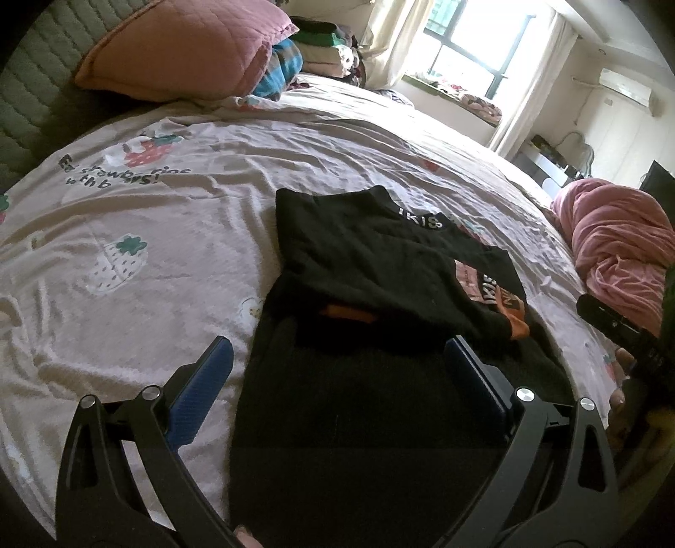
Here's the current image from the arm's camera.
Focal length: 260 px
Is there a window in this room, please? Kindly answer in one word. Yes
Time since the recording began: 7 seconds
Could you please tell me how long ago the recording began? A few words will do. 7 seconds ago
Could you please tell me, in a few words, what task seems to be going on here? Folding a garment
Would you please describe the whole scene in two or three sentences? A dark garment with orange patches and white lettering lies partly folded on a bed with a pale, strawberry-patterned sheet, with two gripper jaws in front of it. A pink pillow rests against a quilted headboard, and a pile of folded fabrics sits nearby. In the background there is a bright window with light curtains and a white air conditioner on the wall.
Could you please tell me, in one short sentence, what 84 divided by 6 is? 84 divided by 6 is 14.
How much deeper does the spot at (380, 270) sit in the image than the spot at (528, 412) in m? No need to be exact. 0.21 meters.
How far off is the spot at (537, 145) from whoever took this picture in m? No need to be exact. 2.18 meters.
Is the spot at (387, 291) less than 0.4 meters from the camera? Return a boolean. True
